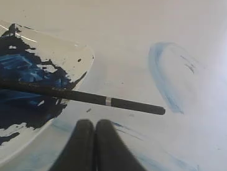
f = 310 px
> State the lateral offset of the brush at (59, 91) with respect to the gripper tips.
3.3 cm left.
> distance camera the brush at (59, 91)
34.4 cm.
